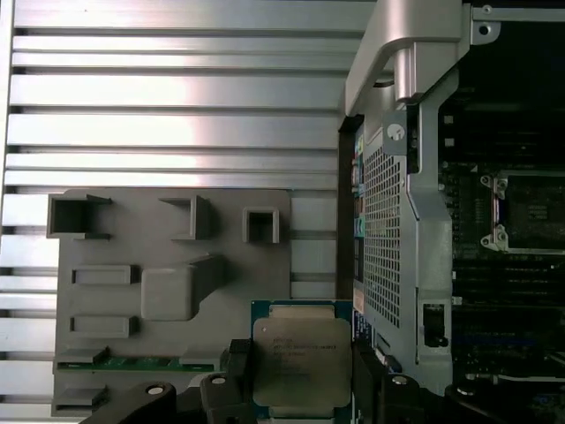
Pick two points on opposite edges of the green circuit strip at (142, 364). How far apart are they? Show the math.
Real span ≈ 13.5 cm
Opposite edges: (58, 363), (212, 365)
Span in the image = √((212 - 58)² + (365 - 363)²) = 154 px
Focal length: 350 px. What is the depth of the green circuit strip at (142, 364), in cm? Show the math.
Distance from the camera = focal length · real span / span in the image = 350 · 13.5 / 154 = 30.7 cm
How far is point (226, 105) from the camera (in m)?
0.344
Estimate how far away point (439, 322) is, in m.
0.163
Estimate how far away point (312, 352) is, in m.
0.151
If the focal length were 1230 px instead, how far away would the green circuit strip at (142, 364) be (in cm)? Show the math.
Distance from the camera = focal length · real span / span in the image = 1230 · 13.5 / 154 = 107.8 cm
